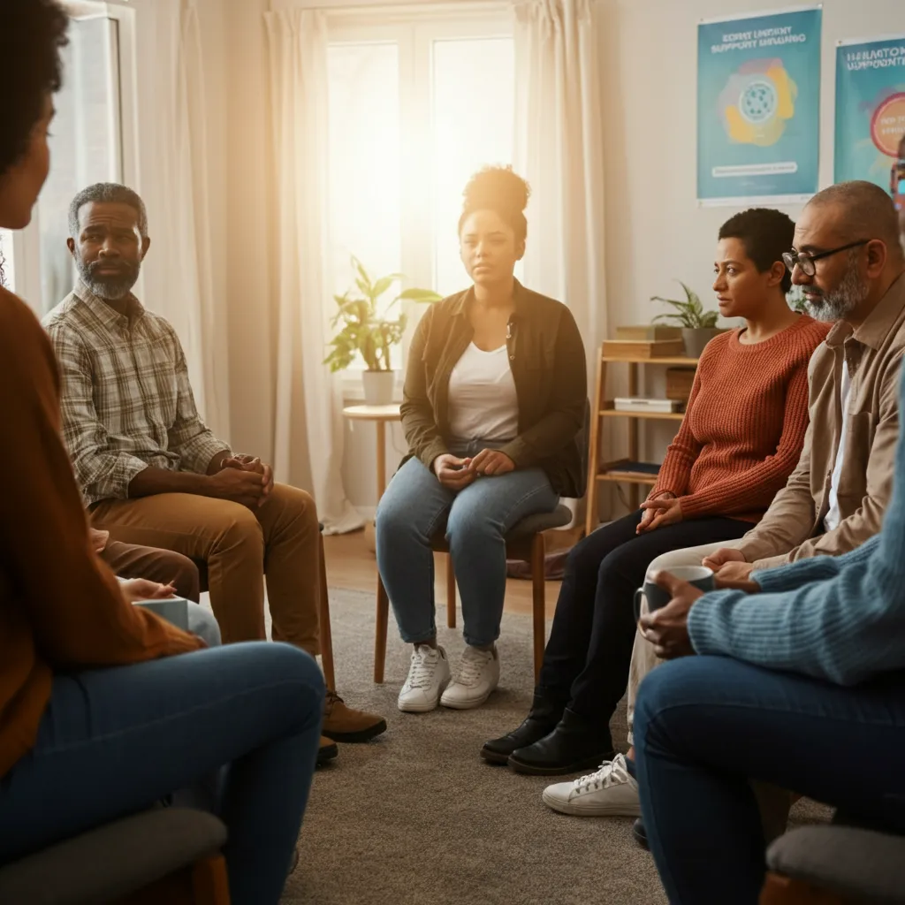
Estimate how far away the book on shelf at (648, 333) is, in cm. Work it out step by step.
Edge pixels: (615, 333), (681, 333)
Physical span ≈ 26.3 cm
Span in the image = 681 - 615 = 66 px
Focal length ≈ 1130 px
Distance from the camera = focal length · physical span / span in the image = 1130 · 26.3 / 66 = 450.3 cm
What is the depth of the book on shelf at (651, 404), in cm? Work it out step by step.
Edge pixels: (613, 403), (681, 406)
Physical span ≈ 27.2 cm
Span in the image = √((681 - 613)² + (406 - 403)²) = 68 px
Distance from the camera = focal length · physical span / span in the image = 1130 · 27.2 / 68 = 452.0 cm
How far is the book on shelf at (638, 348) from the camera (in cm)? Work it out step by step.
Edge pixels: (600, 350), (684, 347)
Physical span ≈ 33.2 cm
Span in the image = √((684 - 600)² + (350 - 347)²) = 84 px
Distance from the camera = focal length · physical span / span in the image = 1130 · 33.2 / 84 = 446.6 cm
